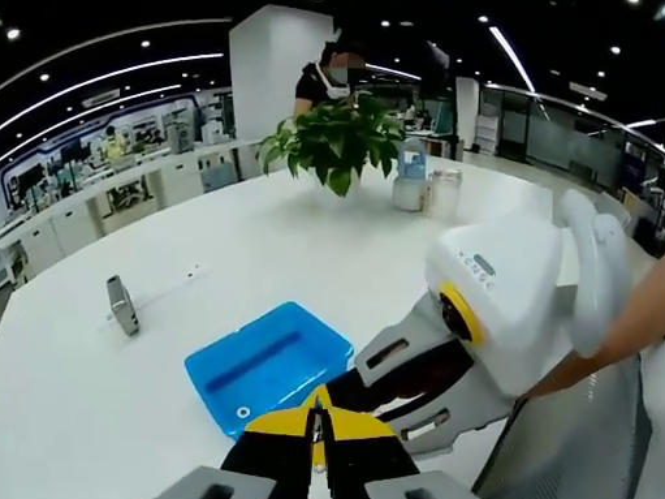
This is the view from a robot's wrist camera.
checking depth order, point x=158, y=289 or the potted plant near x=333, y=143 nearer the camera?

Point x=158, y=289 sits closer.

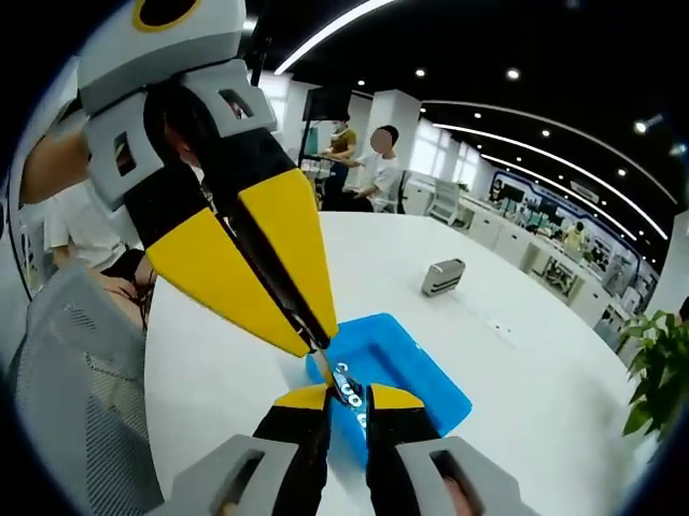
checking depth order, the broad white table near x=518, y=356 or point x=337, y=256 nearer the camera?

The broad white table near x=518, y=356 sits closer.

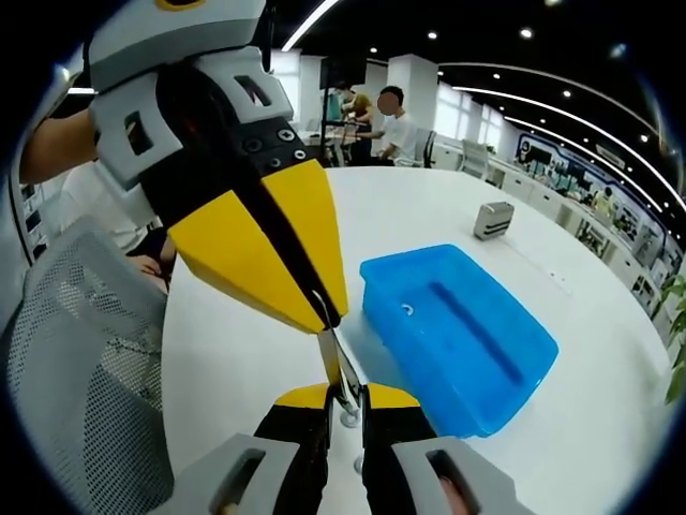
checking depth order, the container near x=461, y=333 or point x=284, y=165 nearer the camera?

Point x=284, y=165 sits closer.

